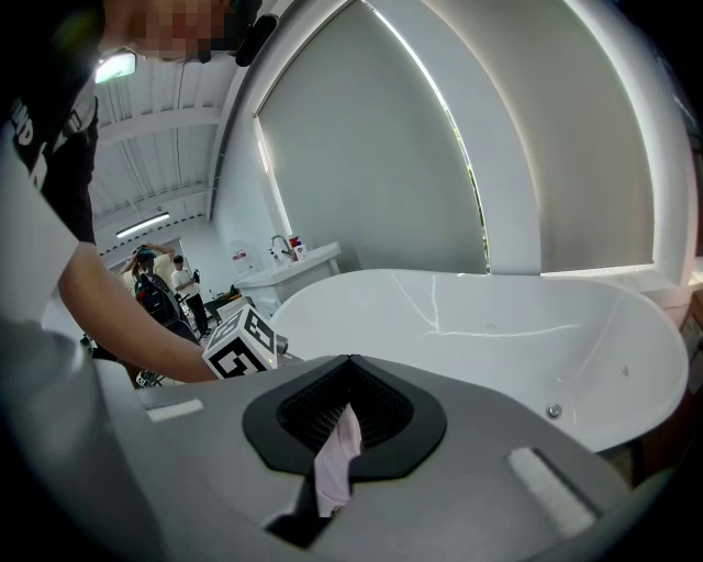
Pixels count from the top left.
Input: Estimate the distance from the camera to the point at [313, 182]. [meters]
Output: 1.186 metres
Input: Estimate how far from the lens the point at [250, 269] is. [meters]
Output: 2.157 metres
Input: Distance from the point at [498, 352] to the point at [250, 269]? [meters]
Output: 2.664 metres
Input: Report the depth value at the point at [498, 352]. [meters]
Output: 0.523 metres
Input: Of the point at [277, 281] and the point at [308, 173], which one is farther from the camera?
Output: The point at [308, 173]
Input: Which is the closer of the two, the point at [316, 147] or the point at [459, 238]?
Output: The point at [459, 238]
